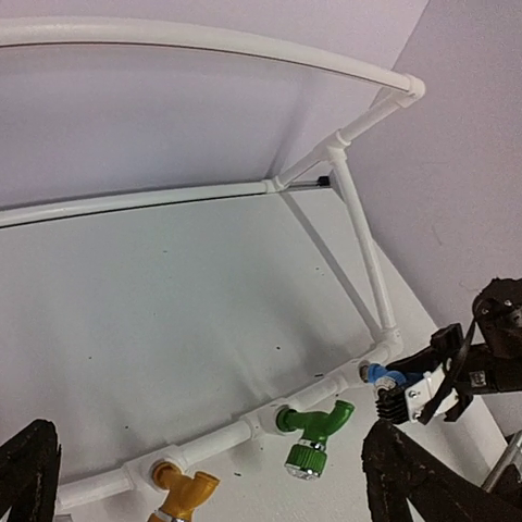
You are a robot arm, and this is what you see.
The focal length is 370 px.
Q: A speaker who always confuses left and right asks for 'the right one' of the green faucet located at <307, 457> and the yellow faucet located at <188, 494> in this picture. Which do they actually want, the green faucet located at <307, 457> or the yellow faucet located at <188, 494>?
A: the yellow faucet
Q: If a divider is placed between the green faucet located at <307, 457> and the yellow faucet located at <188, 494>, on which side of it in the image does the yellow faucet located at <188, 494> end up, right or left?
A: left
